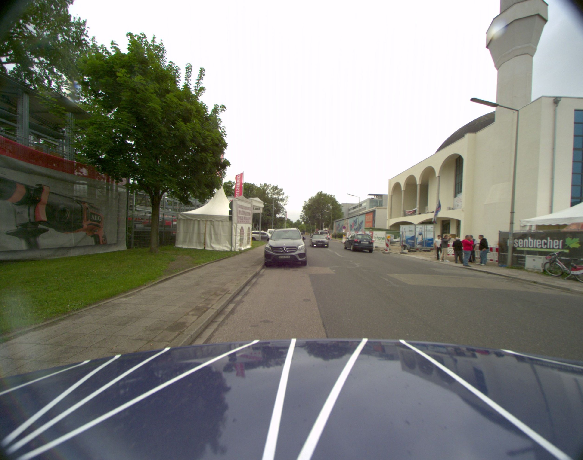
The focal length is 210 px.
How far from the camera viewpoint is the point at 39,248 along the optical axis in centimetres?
741

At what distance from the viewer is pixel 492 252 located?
12.0 metres

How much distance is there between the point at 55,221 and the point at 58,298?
5.30 m

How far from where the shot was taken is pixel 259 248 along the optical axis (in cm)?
1853

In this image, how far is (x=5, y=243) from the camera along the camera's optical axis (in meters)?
6.55

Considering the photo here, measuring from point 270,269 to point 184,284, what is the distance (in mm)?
3901

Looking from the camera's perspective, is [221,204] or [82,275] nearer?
[82,275]

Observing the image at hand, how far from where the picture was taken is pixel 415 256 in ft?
56.8

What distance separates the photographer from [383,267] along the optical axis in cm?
990

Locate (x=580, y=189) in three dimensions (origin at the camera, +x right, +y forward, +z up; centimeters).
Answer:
(2076, 1489, 292)

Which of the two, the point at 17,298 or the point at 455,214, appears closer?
the point at 17,298

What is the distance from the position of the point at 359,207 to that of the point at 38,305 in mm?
38729

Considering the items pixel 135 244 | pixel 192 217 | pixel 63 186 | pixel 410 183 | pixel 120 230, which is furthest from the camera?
pixel 410 183

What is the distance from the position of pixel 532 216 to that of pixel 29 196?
2748cm

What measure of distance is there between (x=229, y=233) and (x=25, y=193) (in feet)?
27.3

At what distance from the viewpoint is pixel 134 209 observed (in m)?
11.9

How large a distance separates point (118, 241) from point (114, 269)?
460 cm

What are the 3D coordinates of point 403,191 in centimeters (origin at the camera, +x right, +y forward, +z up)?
(1788, 3335, 612)

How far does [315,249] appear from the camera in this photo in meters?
19.4

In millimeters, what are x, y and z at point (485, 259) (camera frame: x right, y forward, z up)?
(10985, 11707, -1691)

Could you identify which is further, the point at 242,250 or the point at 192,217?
the point at 242,250

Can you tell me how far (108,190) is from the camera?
9.97 metres

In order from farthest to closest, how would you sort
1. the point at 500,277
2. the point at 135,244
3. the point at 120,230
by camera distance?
1. the point at 135,244
2. the point at 120,230
3. the point at 500,277
